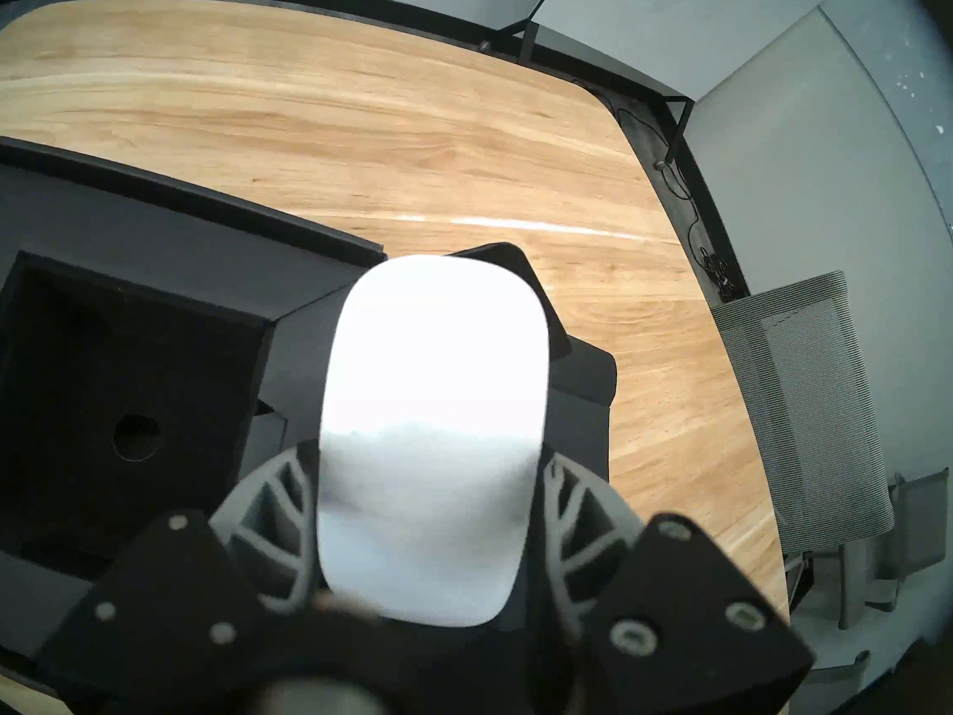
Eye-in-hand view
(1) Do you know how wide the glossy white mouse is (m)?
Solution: 0.056 metres
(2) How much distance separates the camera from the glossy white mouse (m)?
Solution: 0.099 metres
